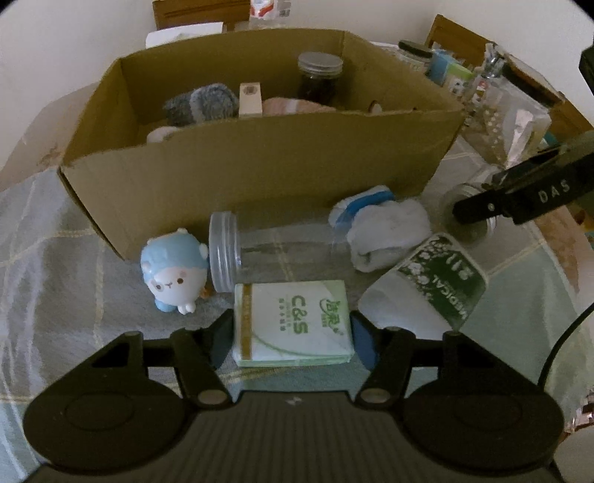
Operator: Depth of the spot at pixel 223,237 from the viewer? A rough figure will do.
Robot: Close to 0.16 metres.
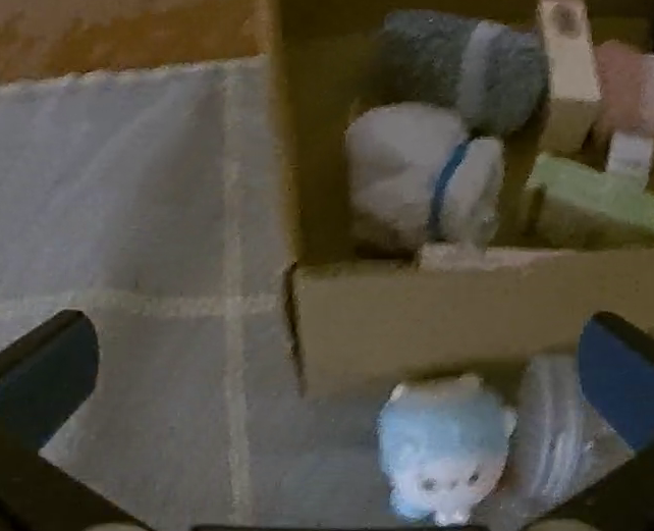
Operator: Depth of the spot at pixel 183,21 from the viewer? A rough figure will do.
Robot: Close to 0.42 metres.
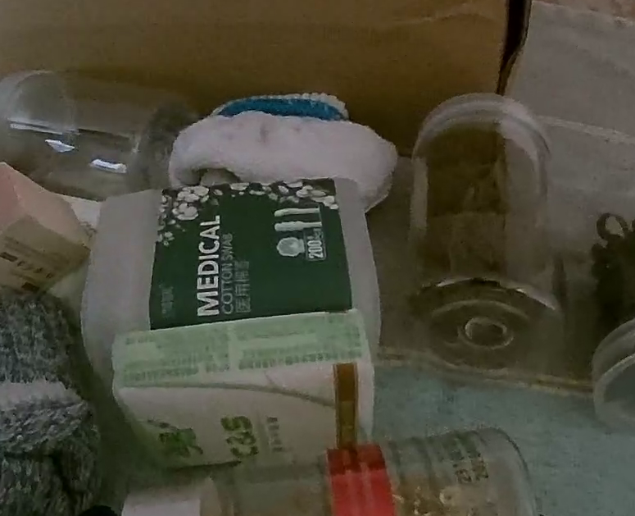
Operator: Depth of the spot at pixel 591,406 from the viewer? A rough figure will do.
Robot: Close to 0.18 metres.
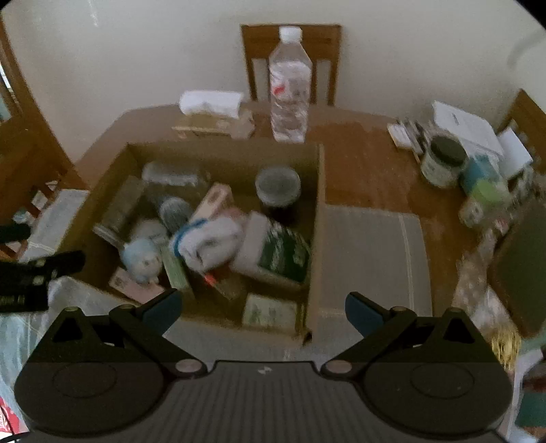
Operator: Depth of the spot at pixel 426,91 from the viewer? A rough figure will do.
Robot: Close to 0.82 metres.
